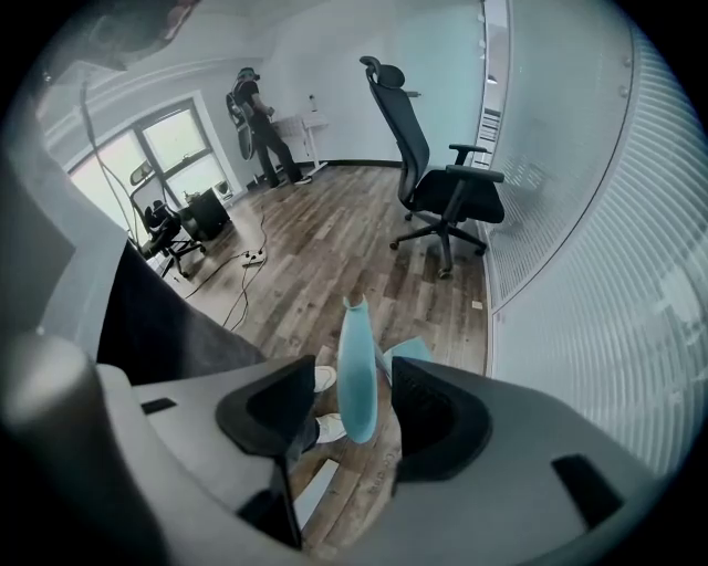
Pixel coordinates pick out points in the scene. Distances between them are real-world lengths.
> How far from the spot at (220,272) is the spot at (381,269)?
1381 millimetres
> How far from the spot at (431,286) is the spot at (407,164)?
707 millimetres
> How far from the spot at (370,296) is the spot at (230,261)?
1307 millimetres
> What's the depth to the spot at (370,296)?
983 millimetres
